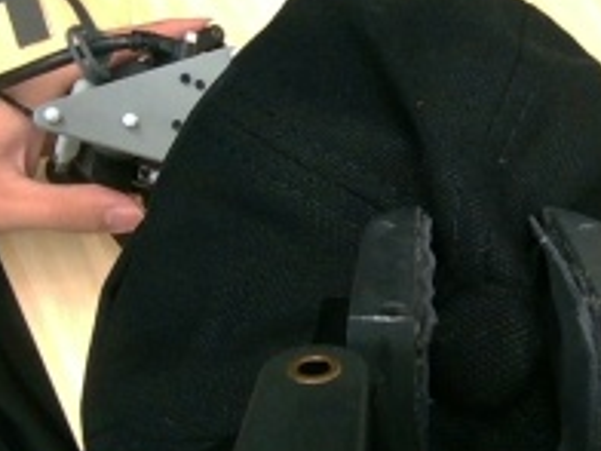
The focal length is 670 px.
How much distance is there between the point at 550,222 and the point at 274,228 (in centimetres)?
5.2

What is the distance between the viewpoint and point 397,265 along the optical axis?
89mm

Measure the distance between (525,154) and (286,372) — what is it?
0.070 metres

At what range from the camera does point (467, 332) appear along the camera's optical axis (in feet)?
0.309

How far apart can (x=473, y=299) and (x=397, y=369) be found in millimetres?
26

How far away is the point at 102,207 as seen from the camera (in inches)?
12.70

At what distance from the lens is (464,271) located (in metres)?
0.102

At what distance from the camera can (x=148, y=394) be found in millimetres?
129

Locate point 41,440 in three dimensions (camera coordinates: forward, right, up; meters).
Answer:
(0.453, -0.158, -0.134)

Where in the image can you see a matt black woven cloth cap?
(449, 158)

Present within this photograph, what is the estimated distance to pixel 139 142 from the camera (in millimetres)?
282

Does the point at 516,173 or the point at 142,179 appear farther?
the point at 142,179

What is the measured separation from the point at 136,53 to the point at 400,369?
25.8 cm

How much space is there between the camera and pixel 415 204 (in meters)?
0.118

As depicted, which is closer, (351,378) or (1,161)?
(351,378)

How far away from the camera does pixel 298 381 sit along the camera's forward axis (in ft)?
0.232

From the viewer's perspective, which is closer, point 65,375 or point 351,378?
point 351,378

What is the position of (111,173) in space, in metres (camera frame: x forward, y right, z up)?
(0.322, -0.083, 0.024)
